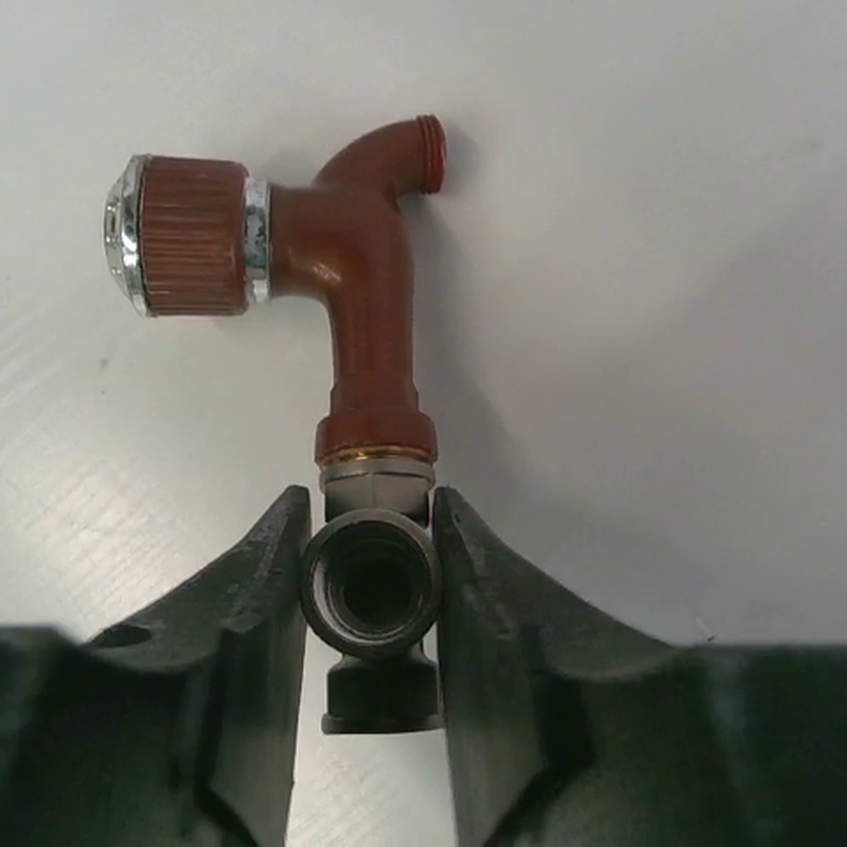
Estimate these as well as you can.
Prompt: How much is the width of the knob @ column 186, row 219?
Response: 3.7 cm.

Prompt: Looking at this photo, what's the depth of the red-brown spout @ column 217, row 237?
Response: 15.6 cm.

